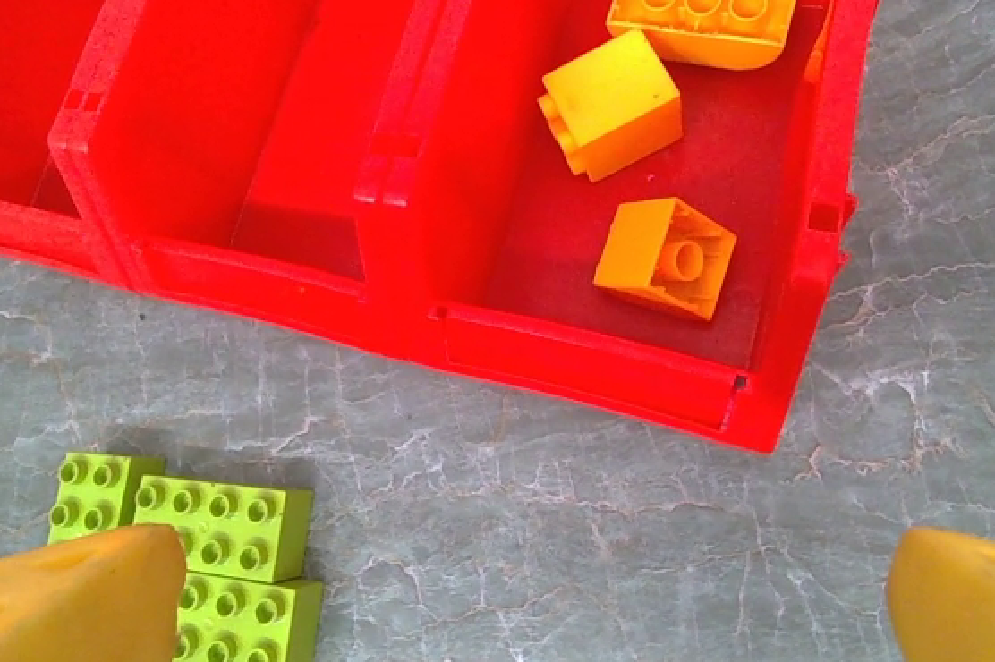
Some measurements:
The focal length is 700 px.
The long lime green brick at (240, 532) is approximately 32 mm in width.
The estimated length of the long lime green brick at (240, 532) is 66 mm.
Looking through the camera, the red tray at (301, 142) is about 305 mm away.
By my estimate, the long lime green brick at (240, 532) is 250 mm from the camera.
